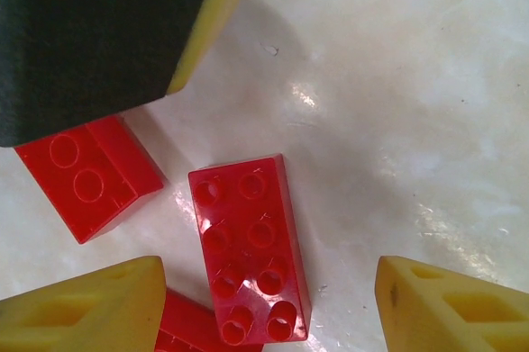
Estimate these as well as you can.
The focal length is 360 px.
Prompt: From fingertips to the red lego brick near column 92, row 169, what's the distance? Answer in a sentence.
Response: Measured at the fingertips, my distance to the red lego brick near column 92, row 169 is 7.8 centimeters.

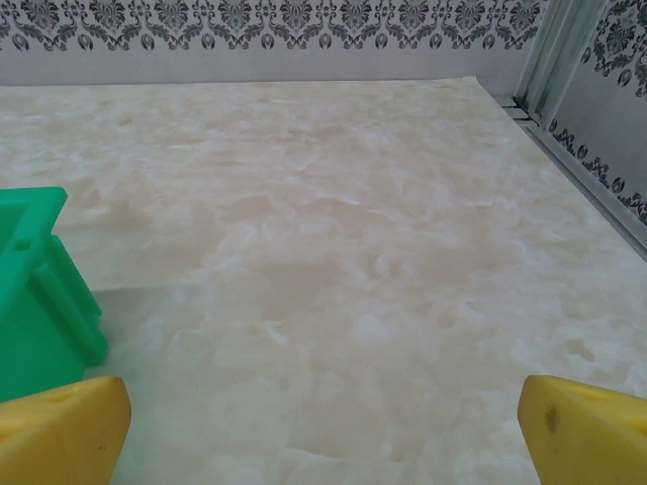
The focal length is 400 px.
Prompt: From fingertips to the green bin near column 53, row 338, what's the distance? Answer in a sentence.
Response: Measured at the fingertips, my distance to the green bin near column 53, row 338 is 12.3 centimeters.

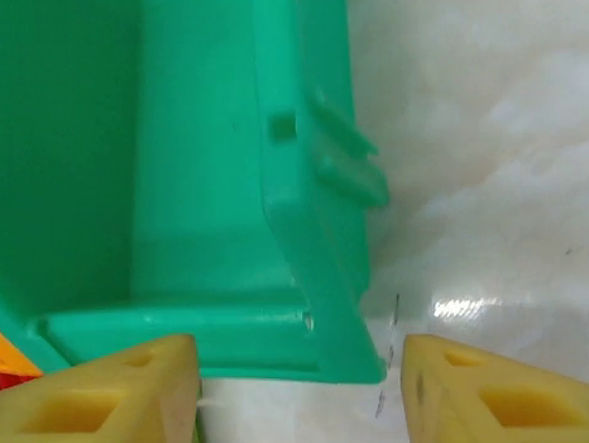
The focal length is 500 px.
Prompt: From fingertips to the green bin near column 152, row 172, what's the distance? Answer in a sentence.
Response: Measured at the fingertips, my distance to the green bin near column 152, row 172 is 13.7 centimeters.

